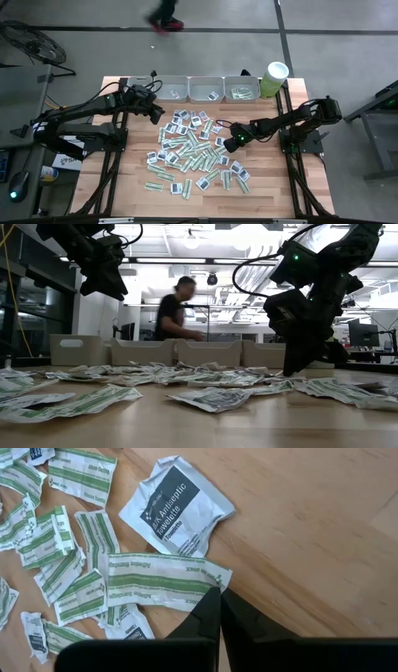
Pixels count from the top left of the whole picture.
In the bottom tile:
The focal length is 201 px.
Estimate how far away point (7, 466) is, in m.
0.196
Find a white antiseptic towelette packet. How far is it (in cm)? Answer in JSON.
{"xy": [178, 505], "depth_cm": 11.2}
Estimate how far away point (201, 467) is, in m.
0.105
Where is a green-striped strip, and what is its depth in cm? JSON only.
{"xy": [158, 581], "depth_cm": 12.7}
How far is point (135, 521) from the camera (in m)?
0.129
